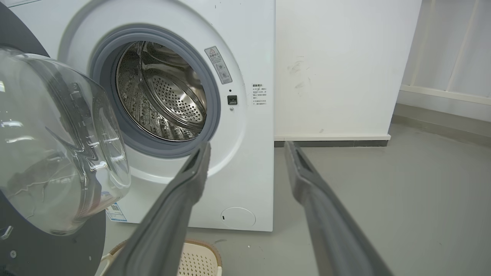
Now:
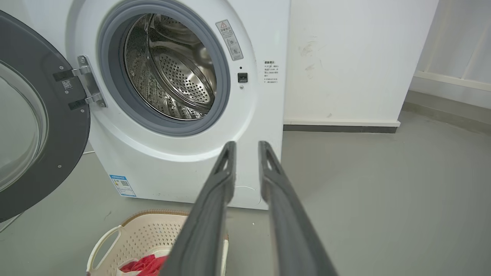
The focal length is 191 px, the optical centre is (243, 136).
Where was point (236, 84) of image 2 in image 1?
[226, 106]
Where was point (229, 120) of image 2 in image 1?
[221, 140]
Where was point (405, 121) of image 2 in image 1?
[395, 134]
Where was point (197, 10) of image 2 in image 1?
[186, 37]
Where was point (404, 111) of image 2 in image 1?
[394, 124]
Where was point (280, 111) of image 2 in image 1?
[270, 130]
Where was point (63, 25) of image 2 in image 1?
[55, 52]
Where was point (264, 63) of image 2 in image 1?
[253, 86]
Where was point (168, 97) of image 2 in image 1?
[161, 118]
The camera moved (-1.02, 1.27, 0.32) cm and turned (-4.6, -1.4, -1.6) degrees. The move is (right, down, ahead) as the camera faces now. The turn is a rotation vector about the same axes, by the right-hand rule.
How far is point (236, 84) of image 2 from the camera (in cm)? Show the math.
Same point in image 1: (226, 106)
Lens distortion: small
Without the rotation = (226, 106) rotated by (4.6, 1.4, 1.6) degrees = (232, 90)
Disparity in y = 90 − 84 = 6 px, too small to triangulate
Depth by eye ≈ 45.5 cm
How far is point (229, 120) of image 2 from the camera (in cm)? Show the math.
Same point in image 1: (221, 140)
Lens distortion: small
Without the rotation = (221, 140) rotated by (4.6, 1.4, 1.6) degrees = (226, 124)
Disparity in y = 124 − 120 = 4 px, too small to triangulate
Depth by eye ≈ 50.9 cm
